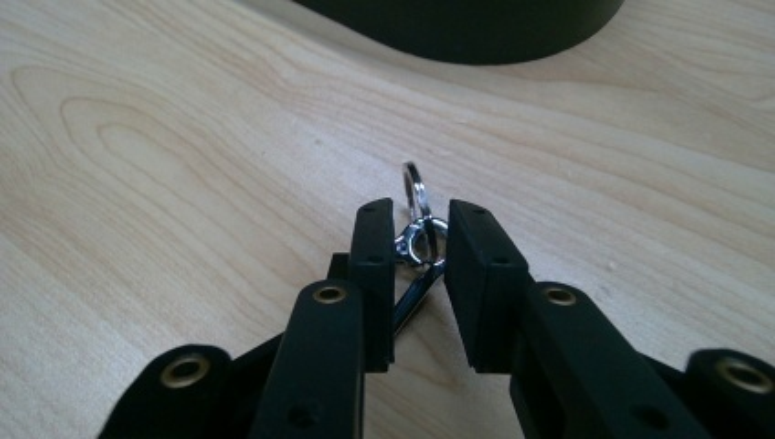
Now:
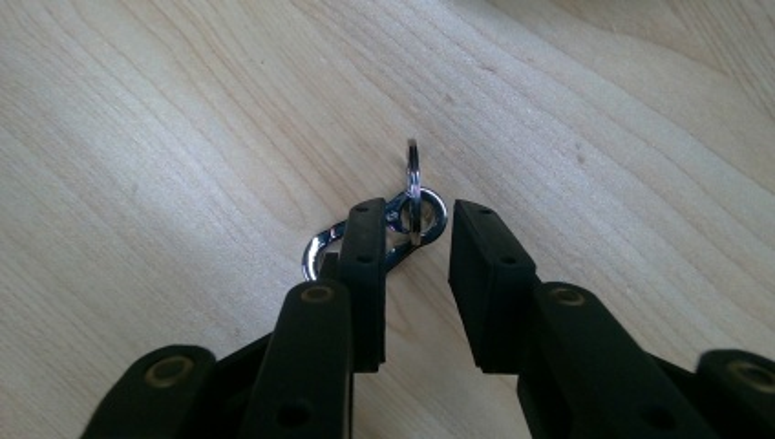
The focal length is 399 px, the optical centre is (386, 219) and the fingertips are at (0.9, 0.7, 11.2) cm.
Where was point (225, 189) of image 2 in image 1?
[232, 263]
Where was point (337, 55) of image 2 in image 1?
[327, 137]
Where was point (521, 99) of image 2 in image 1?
[495, 139]
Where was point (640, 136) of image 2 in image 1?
[613, 146]
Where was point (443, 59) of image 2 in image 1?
[418, 123]
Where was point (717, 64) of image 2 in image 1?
[646, 87]
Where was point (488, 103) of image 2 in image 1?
[467, 147]
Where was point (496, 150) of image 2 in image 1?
[487, 182]
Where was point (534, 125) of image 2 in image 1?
[514, 156]
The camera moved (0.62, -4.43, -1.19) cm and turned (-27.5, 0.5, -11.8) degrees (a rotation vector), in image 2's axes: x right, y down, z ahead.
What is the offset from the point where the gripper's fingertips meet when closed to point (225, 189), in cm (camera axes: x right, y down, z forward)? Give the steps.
Same point in image 1: (232, 263)
Lens distortion: small
Corrected for the turn = (232, 263) rotated by (27.5, -0.5, 11.8) degrees = (229, 28)
Shift in y = 28 - 189 = -161 px
Pixels from centre = 28 - 219 = -191 px
Depth = (focal length × move down - pixels from centre × move ahead) / shift = (399 × (-4.43) - (-191) × (-1.19)) / (-161) = (-1767.57 - 227.29) / (-161) = -1994.86 / (-161) = 12.4 cm
Right of the camera = (x - centre x) × depth / focal length = (225 - 386) × 12.4 / 399 = -5.0 cm
Down from the camera = (y - centre y) × depth / focal length = (189 - 219) × 12.4 / 399 = -0.9 cm
Offset = (right, down, depth) - fingertips = (-5.0, -0.9, 12.4) - (0.9, 0.7, 11.2) = (-5.9, -1.6, 1.2) cm
Would closing now pinch that exact spot? no
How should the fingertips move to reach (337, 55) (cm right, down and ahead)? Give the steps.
Same point in image 1: (327, 137)
Lens distortion: small
Corrected for the turn = (327, 137) rotated by (27.5, -0.5, 11.8) degrees = (353, -120)
Shift in y = -120 - 55 = -175 px
Pixels from centre = -120 - 219 = -339 px
Depth = (focal length × move down - pixels from centre × move ahead) / shift = (399 × (-4.43) - (-339) × (-1.19)) / (-175) = (-1767.57 - 403.41) / (-175) = -2170.98 / (-175) = 12.4 cm
Right of the camera = (x - centre x) × depth / focal length = (337 - 386) × 12.4 / 399 = -1.5 cm
Down from the camera = (y - centre y) × depth / focal length = (55 - 219) × 12.4 / 399 = -5.1 cm
Offset = (right, down, depth) - fingertips = (-1.5, -5.1, 12.4) - (0.9, 0.7, 11.2) = (-2.4, -5.8, 1.2) cm
Would closing now pinch that exact spot? no
